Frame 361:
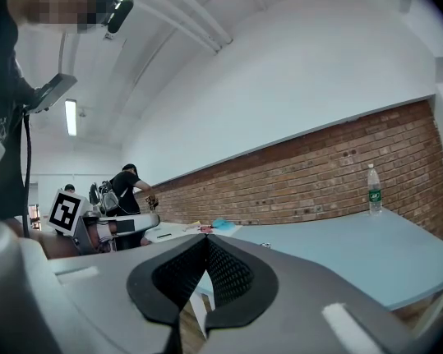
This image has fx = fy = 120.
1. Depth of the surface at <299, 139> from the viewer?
approximately 0.87 meters
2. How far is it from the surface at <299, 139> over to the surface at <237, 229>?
approximately 0.91 meters
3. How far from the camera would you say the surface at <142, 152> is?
approximately 2.14 meters
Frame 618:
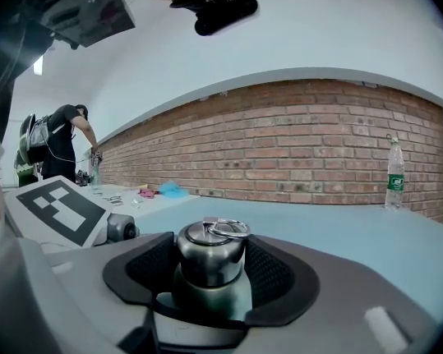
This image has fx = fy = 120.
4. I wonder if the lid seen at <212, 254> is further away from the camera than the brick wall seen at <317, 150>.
no
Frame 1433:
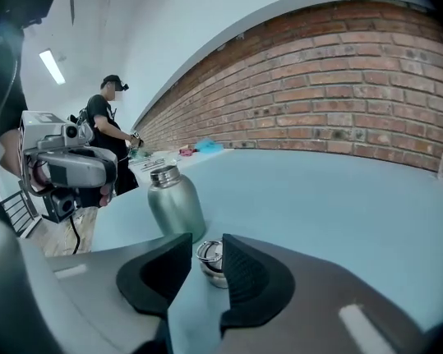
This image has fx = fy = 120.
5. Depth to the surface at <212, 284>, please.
approximately 0.11 meters
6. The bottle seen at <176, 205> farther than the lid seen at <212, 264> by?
approximately 0.04 meters
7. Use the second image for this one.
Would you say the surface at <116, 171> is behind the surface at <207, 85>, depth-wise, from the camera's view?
yes
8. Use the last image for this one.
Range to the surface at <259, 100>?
approximately 0.59 meters
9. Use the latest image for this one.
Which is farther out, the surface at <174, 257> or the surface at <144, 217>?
the surface at <144, 217>
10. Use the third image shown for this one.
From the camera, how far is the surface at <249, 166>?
approximately 0.47 meters
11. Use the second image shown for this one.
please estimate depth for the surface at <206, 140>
approximately 0.76 meters
